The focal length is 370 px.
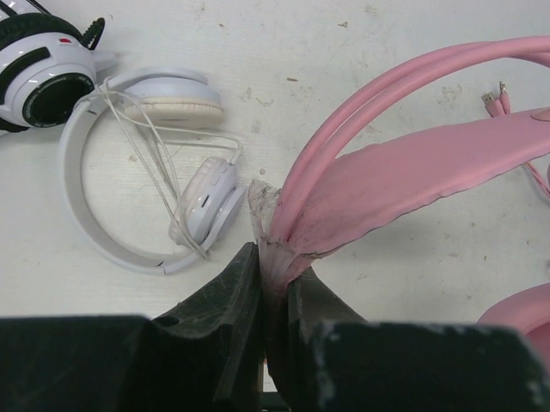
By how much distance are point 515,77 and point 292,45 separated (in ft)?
0.931

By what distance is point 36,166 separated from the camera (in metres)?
0.386

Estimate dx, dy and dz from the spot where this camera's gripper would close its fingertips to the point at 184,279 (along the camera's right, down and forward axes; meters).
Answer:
(-0.096, 0.059, 0.247)

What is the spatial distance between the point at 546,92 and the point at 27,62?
0.566 metres

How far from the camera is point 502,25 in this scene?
45.5 centimetres

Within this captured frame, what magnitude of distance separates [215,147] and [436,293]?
30.5cm

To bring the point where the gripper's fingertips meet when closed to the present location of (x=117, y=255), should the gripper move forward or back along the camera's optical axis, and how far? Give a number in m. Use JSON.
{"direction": "forward", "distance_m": 0.225}

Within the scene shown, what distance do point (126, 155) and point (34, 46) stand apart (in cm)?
12.6

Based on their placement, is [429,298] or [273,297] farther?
[429,298]

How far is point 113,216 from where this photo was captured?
0.392 m

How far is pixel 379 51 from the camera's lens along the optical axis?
43.5 cm

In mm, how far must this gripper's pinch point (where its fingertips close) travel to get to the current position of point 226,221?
204

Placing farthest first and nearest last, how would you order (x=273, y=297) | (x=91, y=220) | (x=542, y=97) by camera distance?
(x=542, y=97) → (x=91, y=220) → (x=273, y=297)

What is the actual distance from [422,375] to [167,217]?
389mm

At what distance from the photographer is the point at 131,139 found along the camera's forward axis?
1.292ft

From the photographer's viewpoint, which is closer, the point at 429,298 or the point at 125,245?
the point at 125,245

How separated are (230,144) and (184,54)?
4.34 inches

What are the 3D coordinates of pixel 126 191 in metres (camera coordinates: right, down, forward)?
(-0.155, -0.015, 0.395)

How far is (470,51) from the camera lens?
0.126 m

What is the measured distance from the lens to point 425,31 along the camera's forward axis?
1.453ft

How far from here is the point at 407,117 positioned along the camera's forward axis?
43.4 centimetres

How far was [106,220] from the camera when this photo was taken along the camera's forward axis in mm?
392

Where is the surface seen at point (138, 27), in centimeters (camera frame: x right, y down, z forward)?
(-14.6, -19.3, 40.5)

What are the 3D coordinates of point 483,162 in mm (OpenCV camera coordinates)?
(60, -12, 104)

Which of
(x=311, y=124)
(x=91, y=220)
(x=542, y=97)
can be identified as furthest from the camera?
(x=542, y=97)

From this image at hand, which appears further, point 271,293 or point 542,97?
point 542,97

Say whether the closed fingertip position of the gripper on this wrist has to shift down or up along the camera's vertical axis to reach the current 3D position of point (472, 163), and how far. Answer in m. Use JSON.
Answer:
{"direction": "up", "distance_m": 0.031}
